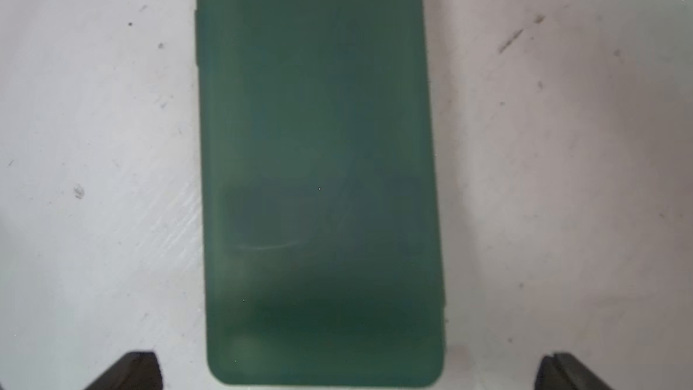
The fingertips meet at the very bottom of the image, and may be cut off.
Looking at this frame, how far are the fingertips from the pencil case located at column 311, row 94?
(1) 11.3 centimeters
(2) 7.5 centimeters
Answer: (2) 7.5 centimeters
